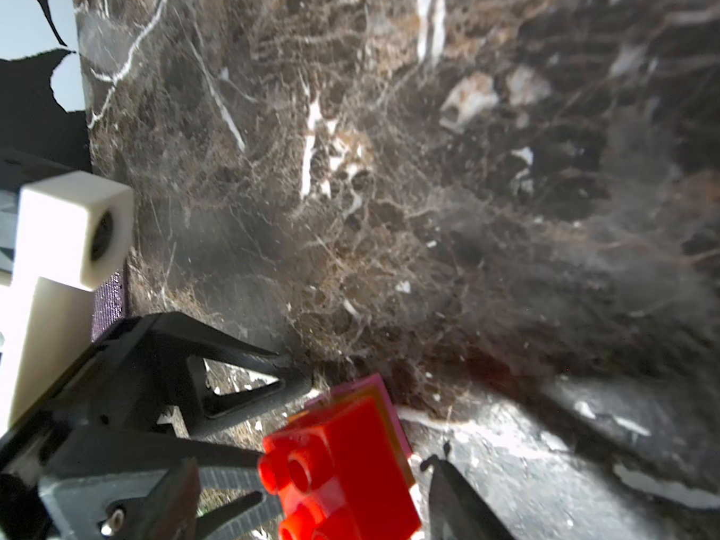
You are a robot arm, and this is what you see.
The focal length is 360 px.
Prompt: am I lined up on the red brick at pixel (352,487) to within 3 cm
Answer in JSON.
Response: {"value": true}

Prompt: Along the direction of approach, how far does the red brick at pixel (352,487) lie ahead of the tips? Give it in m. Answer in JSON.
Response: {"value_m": 0.005}

